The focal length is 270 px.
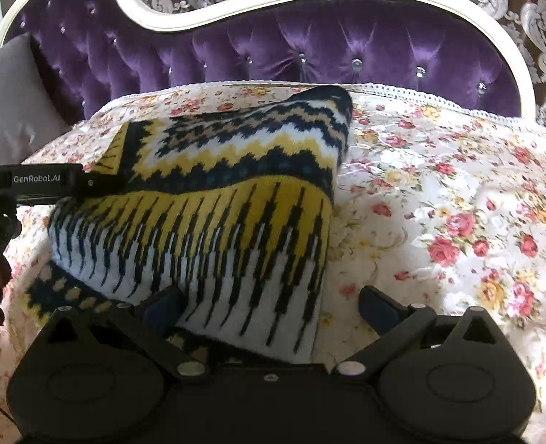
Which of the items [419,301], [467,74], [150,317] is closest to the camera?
[150,317]

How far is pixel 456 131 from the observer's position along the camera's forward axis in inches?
10.46

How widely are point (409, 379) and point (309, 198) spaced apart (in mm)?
92

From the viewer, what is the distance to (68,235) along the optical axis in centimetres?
13.8

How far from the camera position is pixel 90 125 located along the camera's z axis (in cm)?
42.6

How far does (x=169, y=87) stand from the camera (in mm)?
486

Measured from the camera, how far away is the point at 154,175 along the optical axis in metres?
0.169

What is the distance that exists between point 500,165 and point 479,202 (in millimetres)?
95

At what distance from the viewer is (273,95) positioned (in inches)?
14.10

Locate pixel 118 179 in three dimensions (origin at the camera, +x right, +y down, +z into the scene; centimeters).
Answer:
(-11.1, -3.1, 17.0)

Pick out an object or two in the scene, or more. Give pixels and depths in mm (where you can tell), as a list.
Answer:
- knitted sweater (212, 192)
- purple headboard (306, 47): 344 mm
- floral bedspread (451, 207): 175 mm

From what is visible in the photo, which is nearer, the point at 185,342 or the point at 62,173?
the point at 185,342

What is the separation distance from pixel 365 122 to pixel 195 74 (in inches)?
13.78

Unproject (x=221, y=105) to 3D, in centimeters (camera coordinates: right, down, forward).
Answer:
(-7.5, -17.2, 36.5)

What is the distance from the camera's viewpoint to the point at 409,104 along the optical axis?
302mm

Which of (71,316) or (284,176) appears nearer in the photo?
(71,316)

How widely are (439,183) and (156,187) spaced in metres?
0.218

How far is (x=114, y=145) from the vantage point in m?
0.201
